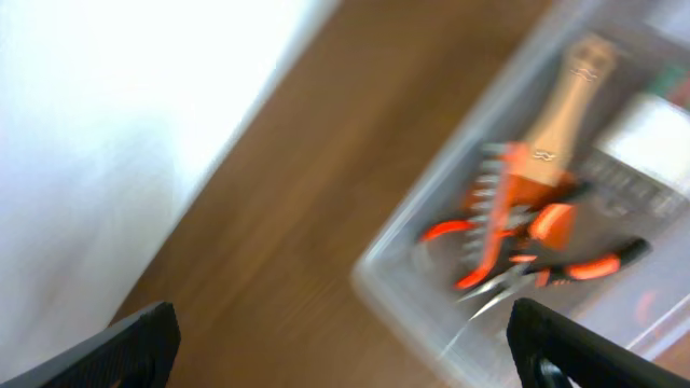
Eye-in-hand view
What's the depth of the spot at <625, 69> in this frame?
The camera is 31.8cm from the spot at <625, 69>.
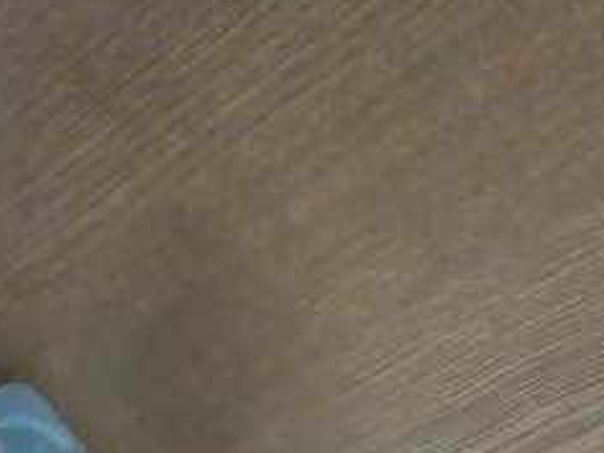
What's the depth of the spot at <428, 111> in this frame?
The camera is 28.9cm from the spot at <428, 111>.
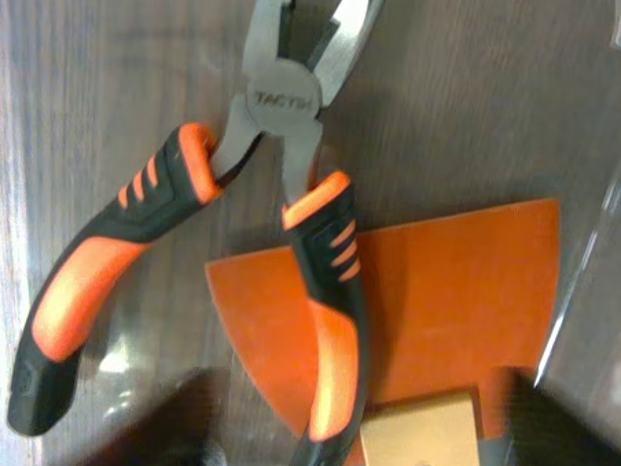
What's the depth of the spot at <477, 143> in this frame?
The camera is 11.8cm from the spot at <477, 143>.
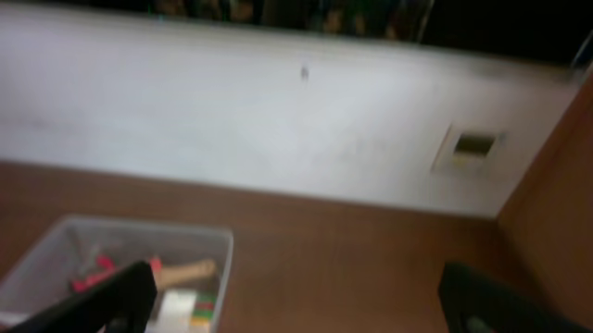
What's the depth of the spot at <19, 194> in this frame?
The camera is 69.8cm from the spot at <19, 194>.
